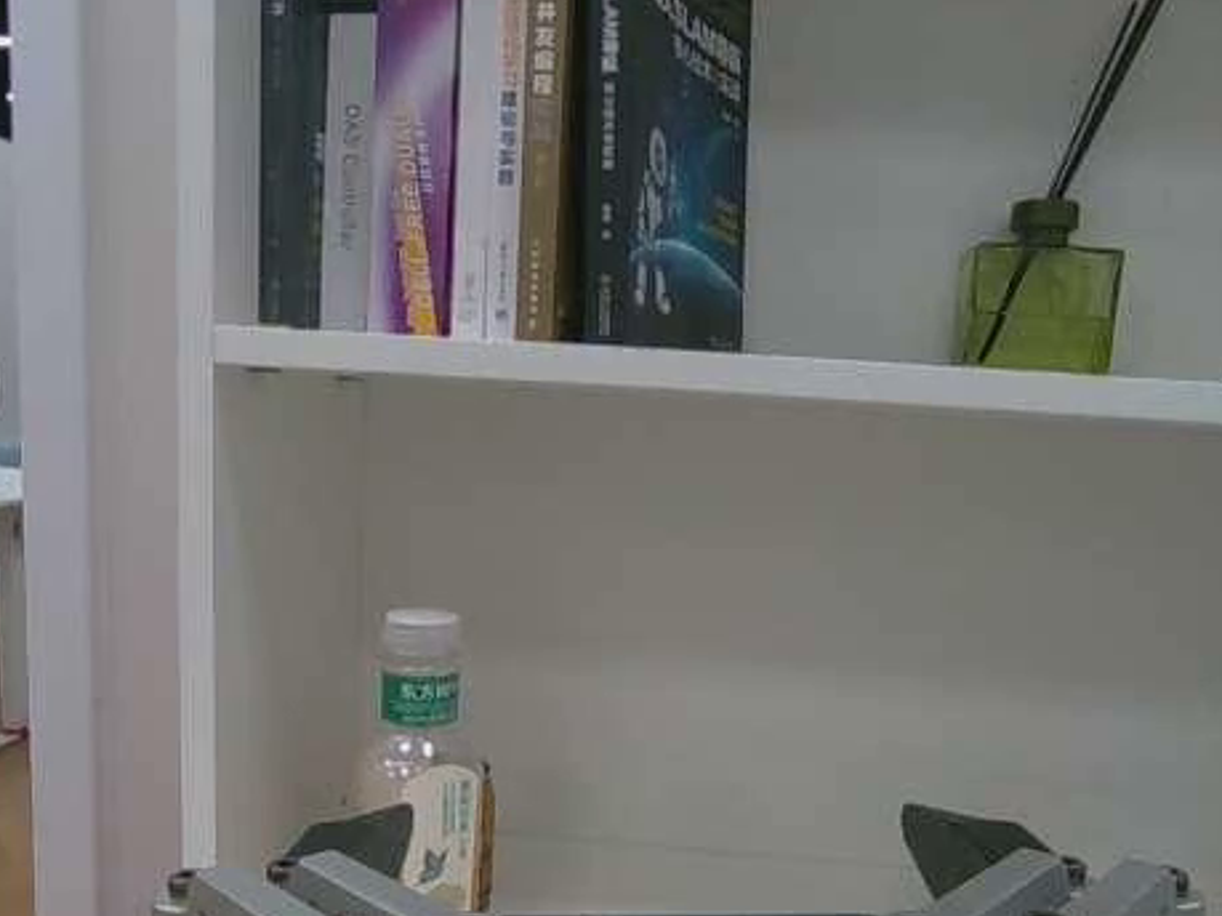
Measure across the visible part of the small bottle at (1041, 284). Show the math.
True size ≈ 9.1 cm
Edge pixels: (964, 277), (1120, 292)
Size in pixels = √((1120 − 964)² + (292 − 277)²) = 157 px
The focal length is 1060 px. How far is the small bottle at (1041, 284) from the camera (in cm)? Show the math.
Depth = focal length × true size ÷ size in pixels = 1060 × 9.1 ÷ 157 = 61.4 cm
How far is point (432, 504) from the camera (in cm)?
72.2
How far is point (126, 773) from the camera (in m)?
0.781
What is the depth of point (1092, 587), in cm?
69.2
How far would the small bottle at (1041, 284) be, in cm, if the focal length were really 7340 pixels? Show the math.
Depth = focal length × true size ÷ size in pixels = 7340 × 9.1 ÷ 157 = 425.4 cm
